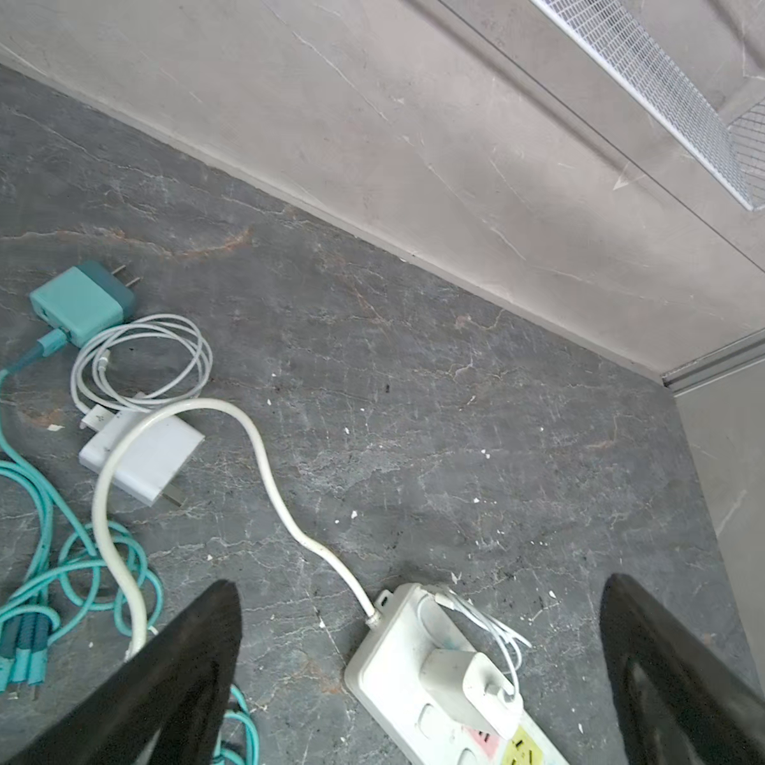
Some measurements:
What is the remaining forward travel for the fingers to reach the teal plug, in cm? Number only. 21.7
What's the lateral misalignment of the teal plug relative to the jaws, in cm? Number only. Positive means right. -23.5
